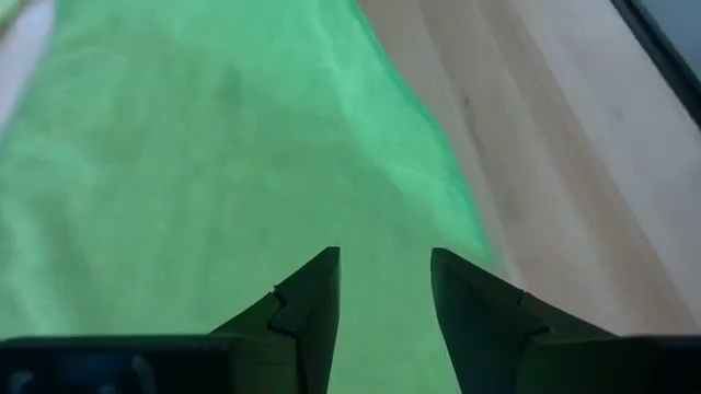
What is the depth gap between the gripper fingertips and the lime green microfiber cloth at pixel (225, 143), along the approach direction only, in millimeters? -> 125 mm
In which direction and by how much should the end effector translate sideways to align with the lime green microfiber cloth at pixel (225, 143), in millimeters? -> 92 mm left
